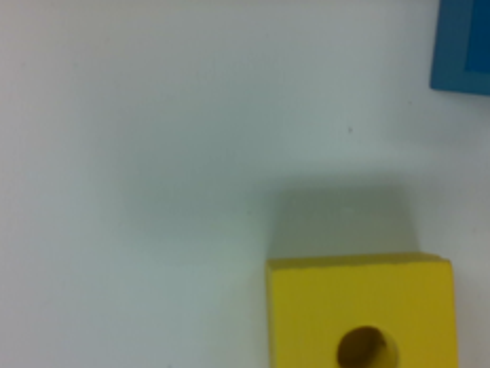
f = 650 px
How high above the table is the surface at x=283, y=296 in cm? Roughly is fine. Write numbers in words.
three centimetres
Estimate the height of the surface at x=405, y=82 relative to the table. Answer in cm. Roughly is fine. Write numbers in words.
zero centimetres
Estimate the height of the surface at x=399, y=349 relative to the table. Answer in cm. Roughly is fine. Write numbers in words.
three centimetres
